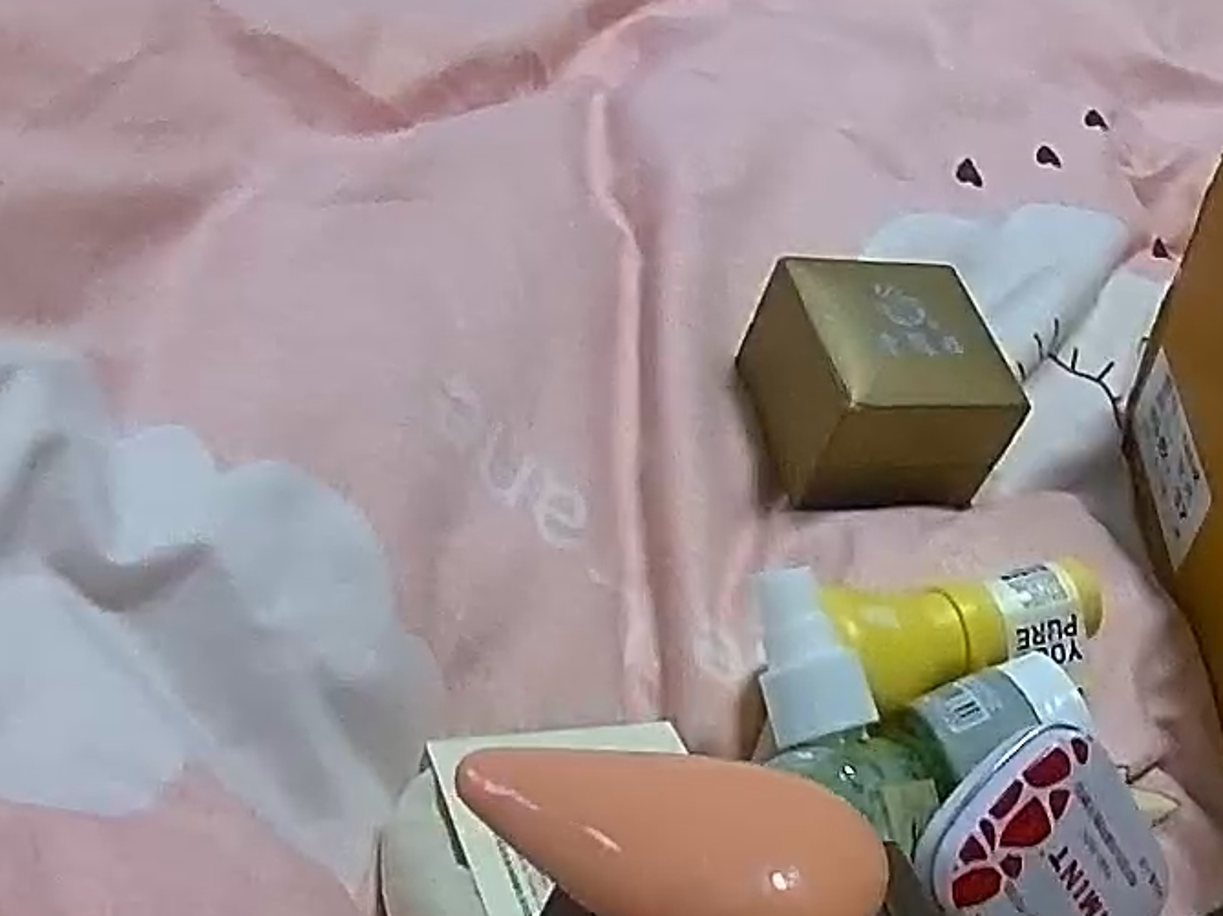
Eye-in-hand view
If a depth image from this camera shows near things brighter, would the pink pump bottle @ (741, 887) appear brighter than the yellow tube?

yes

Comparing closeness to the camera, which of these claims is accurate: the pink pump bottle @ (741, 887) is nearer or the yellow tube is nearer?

the pink pump bottle is nearer

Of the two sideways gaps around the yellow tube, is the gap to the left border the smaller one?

no

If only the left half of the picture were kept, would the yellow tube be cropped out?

yes

